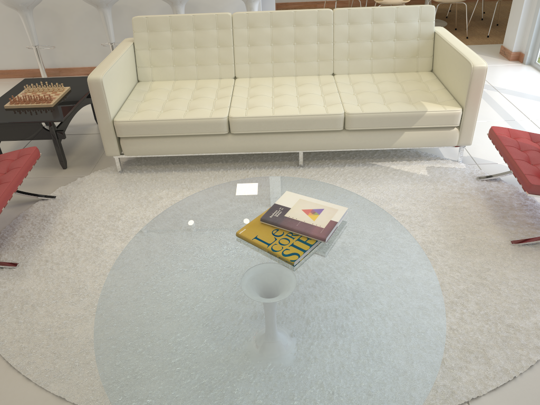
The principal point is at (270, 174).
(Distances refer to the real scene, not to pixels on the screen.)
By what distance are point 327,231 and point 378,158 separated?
158 centimetres

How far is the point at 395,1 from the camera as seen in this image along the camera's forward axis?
19.1ft

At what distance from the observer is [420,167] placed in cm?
329

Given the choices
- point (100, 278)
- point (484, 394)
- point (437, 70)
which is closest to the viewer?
point (484, 394)

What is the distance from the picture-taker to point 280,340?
1599mm

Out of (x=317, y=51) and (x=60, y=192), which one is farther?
(x=317, y=51)

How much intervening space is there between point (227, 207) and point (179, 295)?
591 millimetres

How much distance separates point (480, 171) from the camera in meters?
3.23

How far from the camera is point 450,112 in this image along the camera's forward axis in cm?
309

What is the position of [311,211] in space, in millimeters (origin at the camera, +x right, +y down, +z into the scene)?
(190, 169, 2143)

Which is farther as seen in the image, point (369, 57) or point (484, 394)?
point (369, 57)

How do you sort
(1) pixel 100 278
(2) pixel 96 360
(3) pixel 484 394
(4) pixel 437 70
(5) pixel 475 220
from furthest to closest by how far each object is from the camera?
(4) pixel 437 70 > (5) pixel 475 220 > (1) pixel 100 278 > (3) pixel 484 394 > (2) pixel 96 360

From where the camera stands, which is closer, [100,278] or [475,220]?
[100,278]

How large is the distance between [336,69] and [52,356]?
2.76 m

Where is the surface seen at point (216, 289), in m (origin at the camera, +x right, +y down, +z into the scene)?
(-0.21, 0.45, 1.82)

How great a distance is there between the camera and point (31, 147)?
294 centimetres

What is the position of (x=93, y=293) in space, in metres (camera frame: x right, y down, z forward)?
(-0.90, 0.60, 2.37)

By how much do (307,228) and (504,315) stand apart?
1010 millimetres

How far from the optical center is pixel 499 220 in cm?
275

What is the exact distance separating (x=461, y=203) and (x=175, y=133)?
6.28ft

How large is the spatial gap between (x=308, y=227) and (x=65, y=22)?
4250 millimetres

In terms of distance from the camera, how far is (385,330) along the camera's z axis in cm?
162

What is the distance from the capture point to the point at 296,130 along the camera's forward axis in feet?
10.4
